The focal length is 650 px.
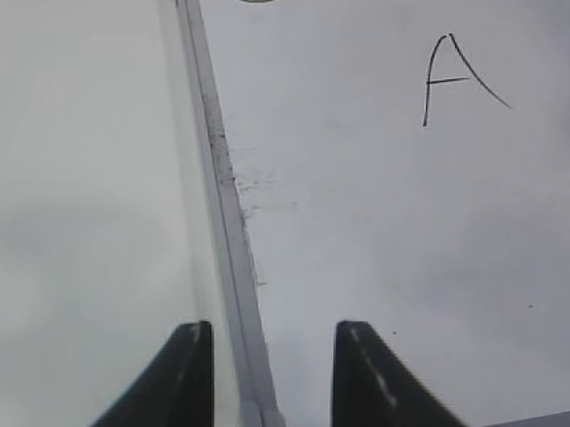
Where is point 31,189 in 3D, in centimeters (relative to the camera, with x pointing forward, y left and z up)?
(39.8, 15.7, 1.5)

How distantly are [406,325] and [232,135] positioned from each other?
169 mm

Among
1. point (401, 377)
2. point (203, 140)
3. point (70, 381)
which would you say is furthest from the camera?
point (203, 140)

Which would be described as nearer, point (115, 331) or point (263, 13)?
point (115, 331)

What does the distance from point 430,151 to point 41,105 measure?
264mm

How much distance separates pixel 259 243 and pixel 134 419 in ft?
0.954

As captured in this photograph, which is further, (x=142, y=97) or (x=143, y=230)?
(x=142, y=97)

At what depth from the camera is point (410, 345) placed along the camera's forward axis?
0.338m

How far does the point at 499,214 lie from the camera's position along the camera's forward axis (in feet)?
1.284

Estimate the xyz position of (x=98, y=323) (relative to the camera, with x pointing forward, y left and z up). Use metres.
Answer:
(0.344, 0.099, -0.058)

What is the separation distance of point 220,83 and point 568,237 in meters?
0.245

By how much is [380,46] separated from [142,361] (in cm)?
29.0

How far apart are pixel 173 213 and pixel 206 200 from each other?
2.2 cm

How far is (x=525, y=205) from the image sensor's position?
39.6 centimetres

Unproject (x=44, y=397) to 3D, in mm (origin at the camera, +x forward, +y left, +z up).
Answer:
(319, 118, -90)

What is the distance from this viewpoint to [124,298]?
1.160 ft

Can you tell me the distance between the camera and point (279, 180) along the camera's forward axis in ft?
1.326

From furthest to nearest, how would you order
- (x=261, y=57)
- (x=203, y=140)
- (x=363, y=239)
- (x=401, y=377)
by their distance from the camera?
1. (x=261, y=57)
2. (x=203, y=140)
3. (x=363, y=239)
4. (x=401, y=377)

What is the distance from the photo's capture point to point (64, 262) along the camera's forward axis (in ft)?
1.202

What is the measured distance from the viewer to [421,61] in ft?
1.560

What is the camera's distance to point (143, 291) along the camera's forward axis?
35.7 centimetres

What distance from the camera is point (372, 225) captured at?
0.385m

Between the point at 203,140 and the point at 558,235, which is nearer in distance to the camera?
the point at 558,235
